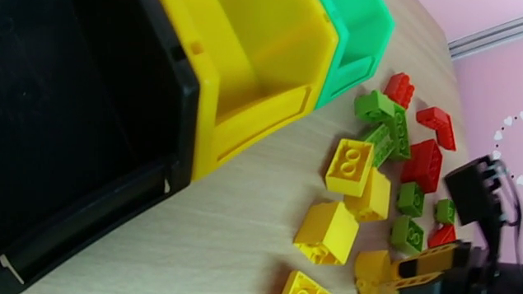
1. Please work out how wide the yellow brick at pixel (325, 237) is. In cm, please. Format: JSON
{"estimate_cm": 4.3}
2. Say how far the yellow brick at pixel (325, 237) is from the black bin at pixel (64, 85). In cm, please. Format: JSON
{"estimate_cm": 20.3}
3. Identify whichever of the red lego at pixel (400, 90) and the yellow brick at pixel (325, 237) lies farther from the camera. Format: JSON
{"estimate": "red lego"}
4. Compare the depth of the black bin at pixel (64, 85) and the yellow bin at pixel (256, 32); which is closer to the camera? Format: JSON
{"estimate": "black bin"}
